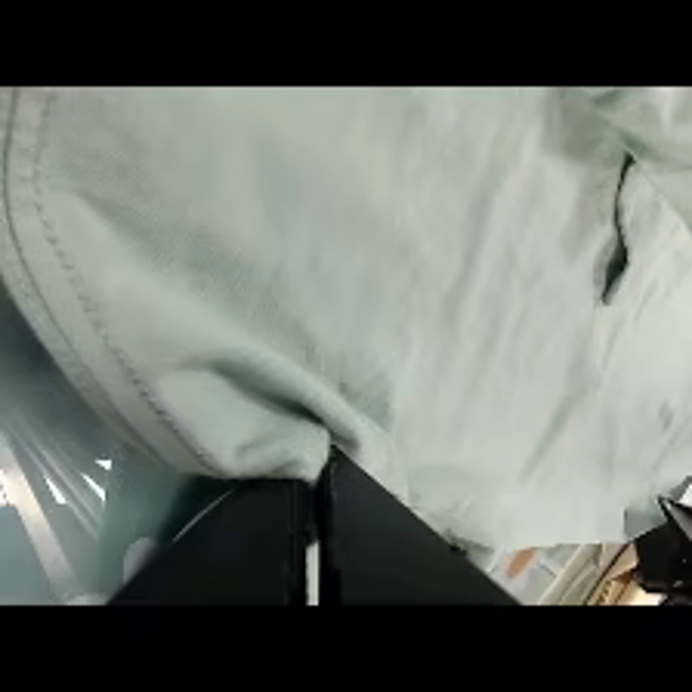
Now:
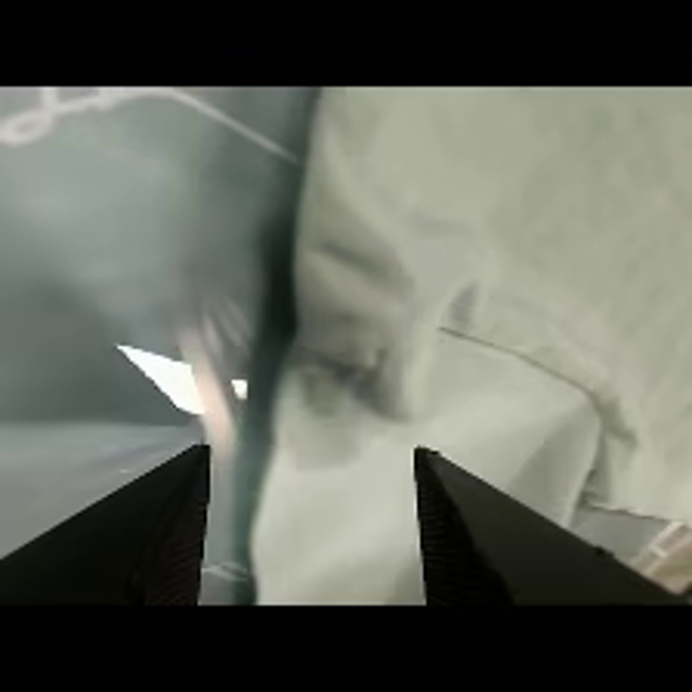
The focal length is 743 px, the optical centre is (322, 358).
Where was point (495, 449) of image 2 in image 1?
out of view
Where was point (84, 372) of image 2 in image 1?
out of view
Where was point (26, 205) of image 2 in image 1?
out of view
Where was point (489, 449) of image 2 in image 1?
out of view
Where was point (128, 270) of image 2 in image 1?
out of view
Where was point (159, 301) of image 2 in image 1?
out of view
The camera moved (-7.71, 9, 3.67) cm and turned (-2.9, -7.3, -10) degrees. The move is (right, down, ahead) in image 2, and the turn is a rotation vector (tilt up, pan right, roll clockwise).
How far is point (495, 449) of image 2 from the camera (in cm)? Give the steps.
In image 1: out of view, so can't triangulate
Depth ≈ 27.3 cm
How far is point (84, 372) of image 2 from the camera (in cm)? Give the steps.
In image 1: out of view, so can't triangulate
Depth ≈ 15.1 cm
